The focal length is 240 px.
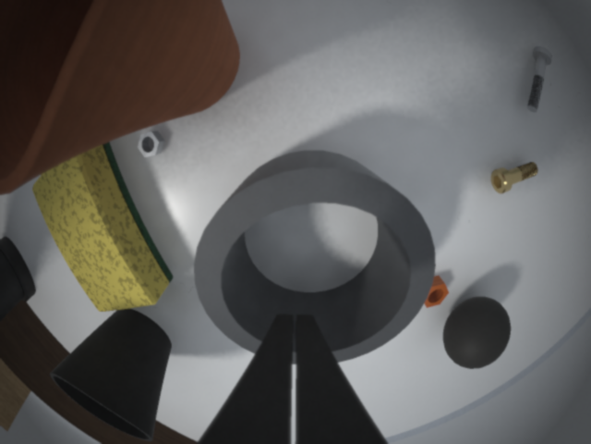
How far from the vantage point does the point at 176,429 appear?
0.310 meters

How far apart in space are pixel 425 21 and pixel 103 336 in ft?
0.942

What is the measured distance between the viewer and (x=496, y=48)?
0.083 m

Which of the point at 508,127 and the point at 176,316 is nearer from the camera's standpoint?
the point at 508,127

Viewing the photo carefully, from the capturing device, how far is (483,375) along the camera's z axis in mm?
220

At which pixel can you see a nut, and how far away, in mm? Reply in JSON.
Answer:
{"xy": [145, 143], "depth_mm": 110}

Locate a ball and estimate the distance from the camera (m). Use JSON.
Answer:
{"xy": [476, 332], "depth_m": 0.115}

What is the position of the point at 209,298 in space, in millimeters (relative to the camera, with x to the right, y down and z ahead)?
(-36, 31, 92)

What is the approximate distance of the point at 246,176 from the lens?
120 mm

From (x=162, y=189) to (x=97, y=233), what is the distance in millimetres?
47

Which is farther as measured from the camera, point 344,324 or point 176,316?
point 176,316

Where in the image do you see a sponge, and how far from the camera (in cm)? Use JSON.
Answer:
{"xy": [102, 231], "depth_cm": 10.2}

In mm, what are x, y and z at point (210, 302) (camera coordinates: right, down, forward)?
(-36, 33, 93)

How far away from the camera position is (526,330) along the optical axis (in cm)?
18.7

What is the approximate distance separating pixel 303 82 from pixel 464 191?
11.1cm

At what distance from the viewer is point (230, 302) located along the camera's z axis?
9.8 centimetres

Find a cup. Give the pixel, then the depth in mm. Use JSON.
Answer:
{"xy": [104, 76], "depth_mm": 22}

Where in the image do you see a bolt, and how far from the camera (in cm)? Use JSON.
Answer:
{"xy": [512, 176], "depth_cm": 10.3}

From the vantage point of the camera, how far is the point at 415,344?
17.5cm

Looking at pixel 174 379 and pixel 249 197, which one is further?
pixel 174 379

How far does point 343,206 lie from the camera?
0.414ft
